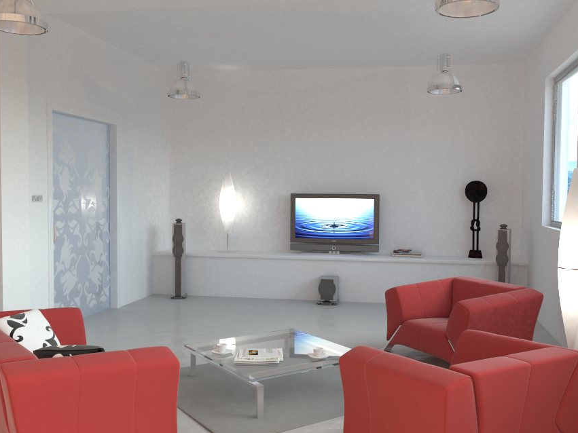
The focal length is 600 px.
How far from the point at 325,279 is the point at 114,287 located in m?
2.88

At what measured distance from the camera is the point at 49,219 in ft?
22.0

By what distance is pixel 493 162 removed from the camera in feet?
29.0

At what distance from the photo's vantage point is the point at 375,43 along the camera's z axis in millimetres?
7689

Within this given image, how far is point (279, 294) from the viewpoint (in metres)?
8.97

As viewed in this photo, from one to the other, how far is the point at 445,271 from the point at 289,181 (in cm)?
278

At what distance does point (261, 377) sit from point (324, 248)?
5.03 metres

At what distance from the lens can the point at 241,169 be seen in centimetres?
964

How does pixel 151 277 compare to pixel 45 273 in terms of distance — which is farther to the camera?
pixel 151 277

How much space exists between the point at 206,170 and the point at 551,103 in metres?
5.24

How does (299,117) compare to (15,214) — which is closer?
(15,214)

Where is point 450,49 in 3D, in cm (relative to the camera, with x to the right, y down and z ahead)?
(215, -222, 794)

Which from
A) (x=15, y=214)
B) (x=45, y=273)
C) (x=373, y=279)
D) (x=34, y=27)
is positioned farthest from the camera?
(x=373, y=279)

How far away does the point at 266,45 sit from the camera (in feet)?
25.8

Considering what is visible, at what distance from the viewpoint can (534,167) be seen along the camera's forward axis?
7802mm

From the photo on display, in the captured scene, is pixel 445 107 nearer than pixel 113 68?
No

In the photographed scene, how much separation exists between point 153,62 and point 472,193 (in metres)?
5.09

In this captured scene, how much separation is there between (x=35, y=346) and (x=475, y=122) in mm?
6872

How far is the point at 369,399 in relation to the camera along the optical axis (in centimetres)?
332

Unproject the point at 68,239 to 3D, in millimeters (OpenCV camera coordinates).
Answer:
(-2613, 279, 7270)

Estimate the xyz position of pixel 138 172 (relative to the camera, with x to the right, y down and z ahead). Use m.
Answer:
(-2.18, -0.64, 8.81)

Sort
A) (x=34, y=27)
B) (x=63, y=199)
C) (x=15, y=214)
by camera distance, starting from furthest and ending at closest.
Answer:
(x=63, y=199) > (x=15, y=214) > (x=34, y=27)

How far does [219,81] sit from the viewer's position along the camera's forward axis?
31.7ft
